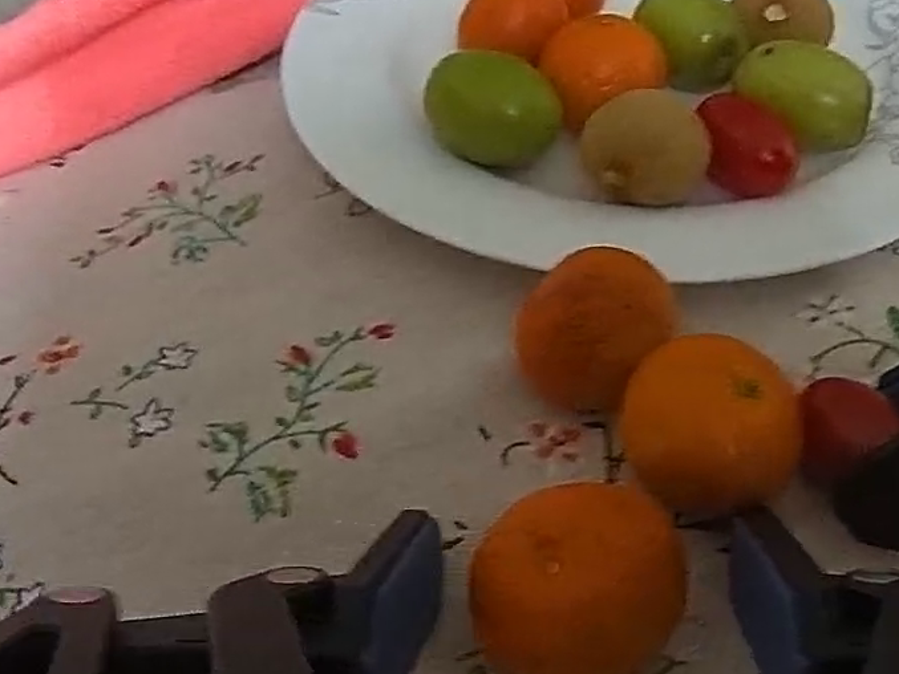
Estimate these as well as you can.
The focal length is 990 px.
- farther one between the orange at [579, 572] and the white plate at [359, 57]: white plate
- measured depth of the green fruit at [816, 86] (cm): 23
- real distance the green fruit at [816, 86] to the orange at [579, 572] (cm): 14
